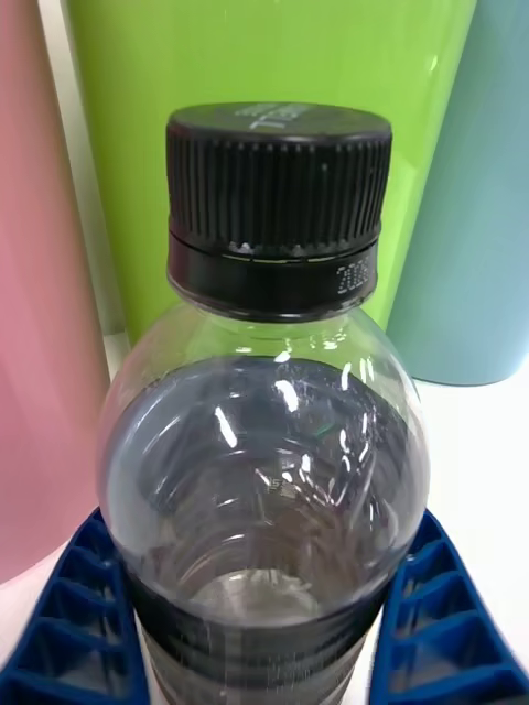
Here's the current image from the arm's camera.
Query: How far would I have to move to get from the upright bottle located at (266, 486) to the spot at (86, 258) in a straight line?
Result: 14.2 centimetres
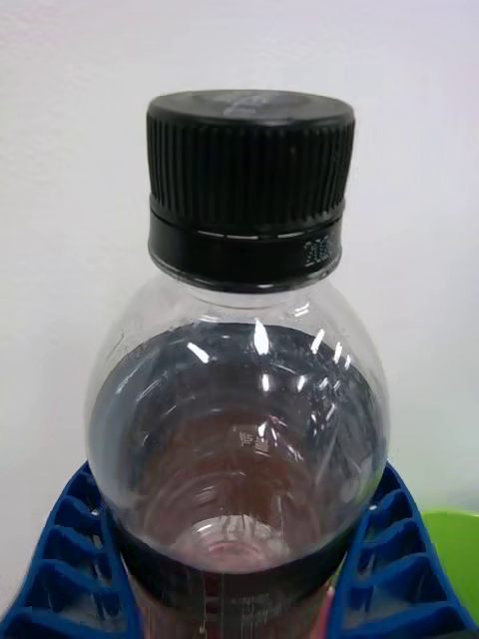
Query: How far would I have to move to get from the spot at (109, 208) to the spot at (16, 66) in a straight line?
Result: 8.2 centimetres
